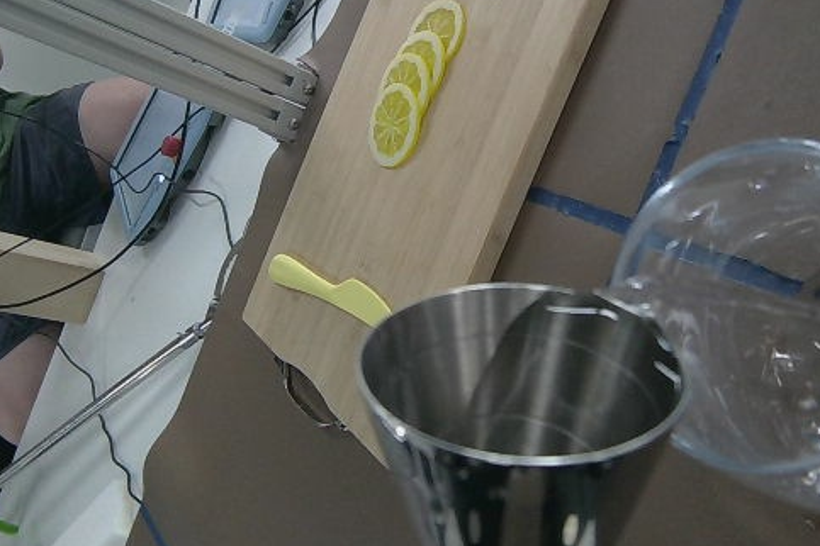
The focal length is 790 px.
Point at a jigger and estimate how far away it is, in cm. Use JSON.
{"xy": [518, 385], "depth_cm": 18.7}
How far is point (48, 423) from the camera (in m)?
1.255
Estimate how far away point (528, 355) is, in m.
0.188
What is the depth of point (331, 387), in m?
0.537
